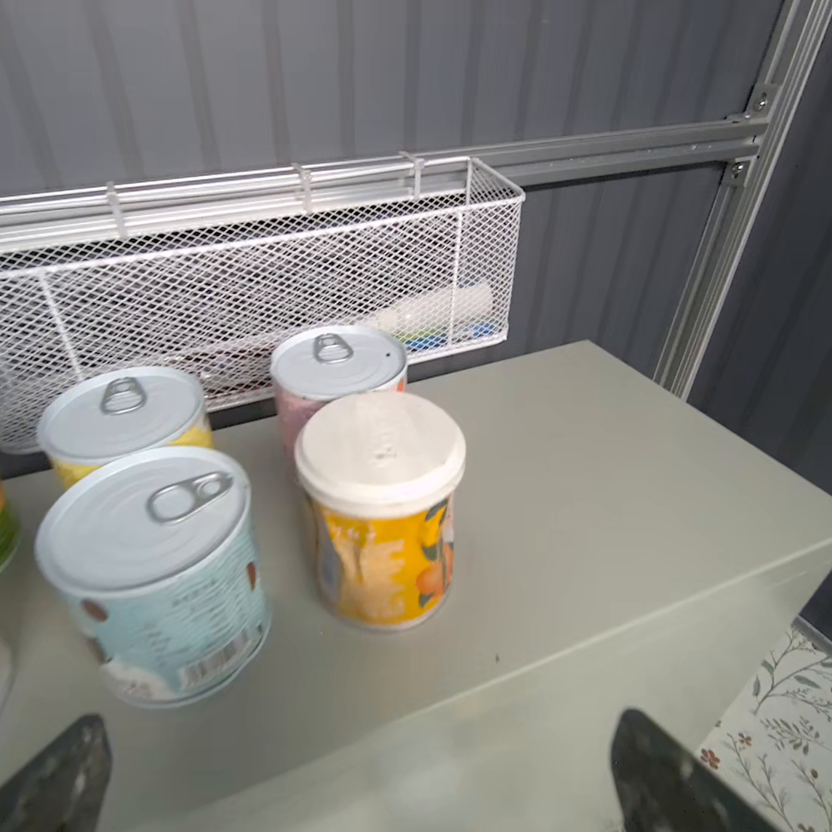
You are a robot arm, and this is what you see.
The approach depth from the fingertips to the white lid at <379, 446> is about 10.9 cm.
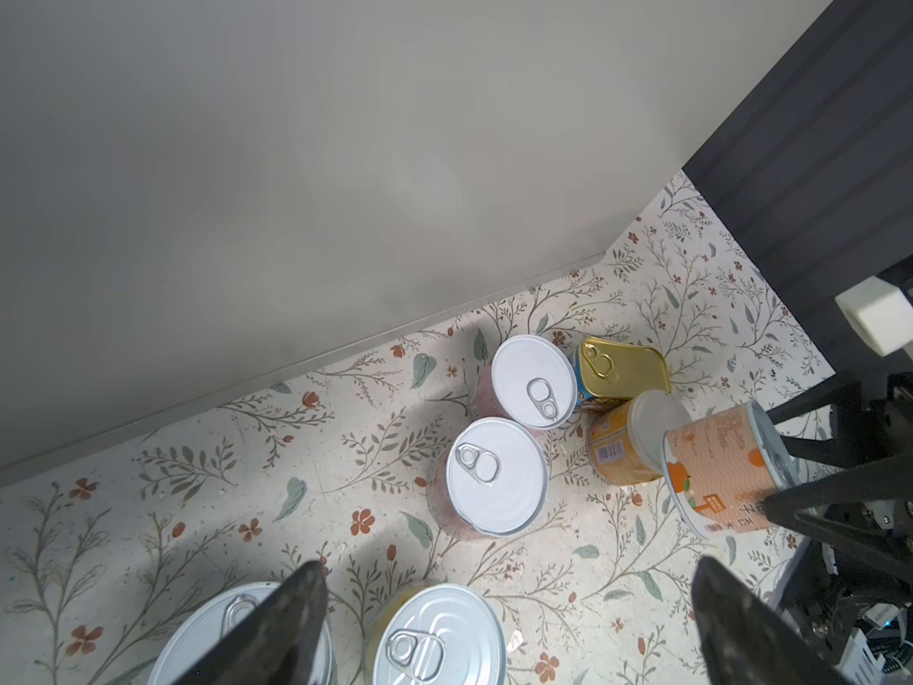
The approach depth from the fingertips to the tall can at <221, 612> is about 6.0 cm.
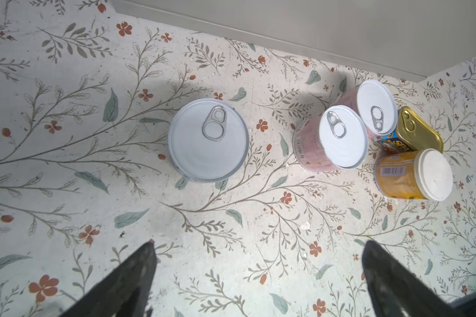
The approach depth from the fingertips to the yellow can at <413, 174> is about 16.4 cm.
